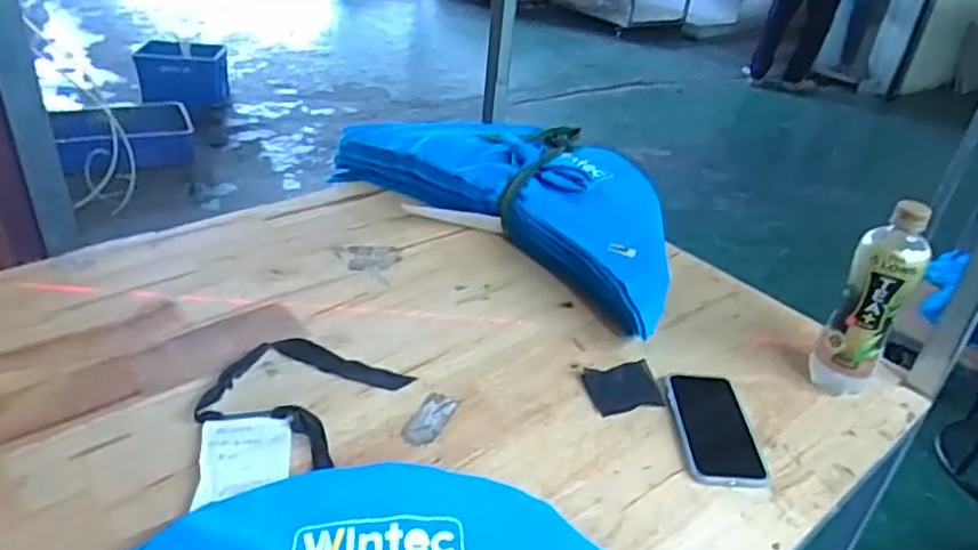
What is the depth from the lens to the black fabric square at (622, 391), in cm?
74.0
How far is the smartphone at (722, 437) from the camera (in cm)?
69.6
